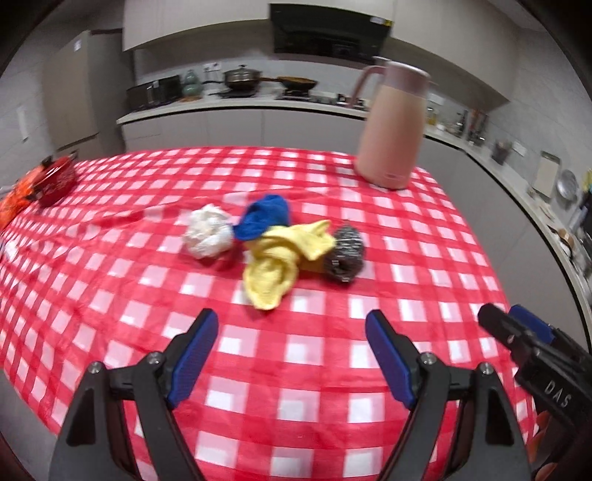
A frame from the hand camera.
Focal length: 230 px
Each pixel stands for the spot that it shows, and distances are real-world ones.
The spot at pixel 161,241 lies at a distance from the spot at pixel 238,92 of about 170.2 centimeters.
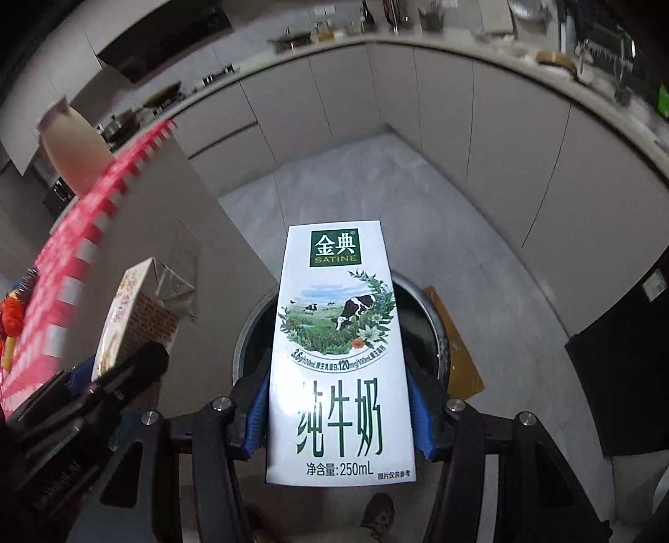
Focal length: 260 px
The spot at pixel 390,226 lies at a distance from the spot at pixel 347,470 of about 122.4 centimeters.
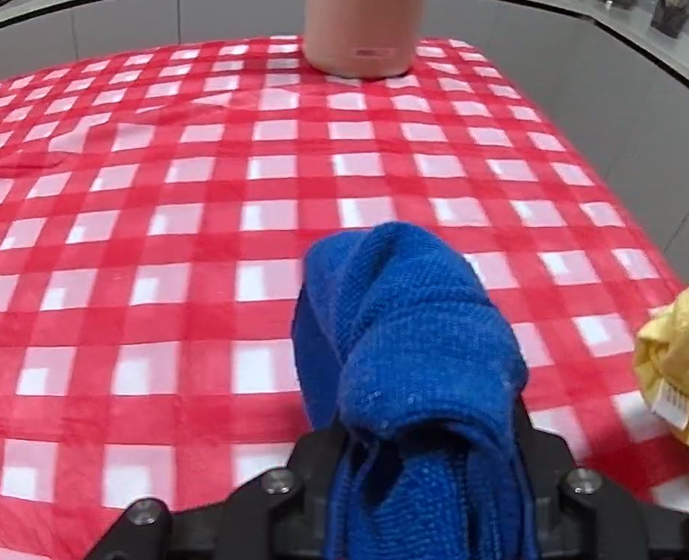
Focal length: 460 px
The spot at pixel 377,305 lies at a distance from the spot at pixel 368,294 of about 0.7 centimeters.
